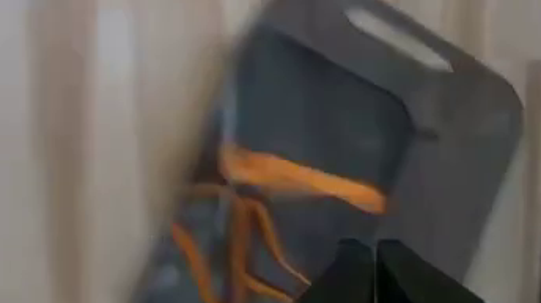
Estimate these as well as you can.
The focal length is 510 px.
The distance between the lens and the surface at (452, 110) is 12.4 in.
The depth of the surface at (244, 83) is 10.7 in.
Relative to the camera, the surface at (73, 223) sits at a depth of 9.9 in.
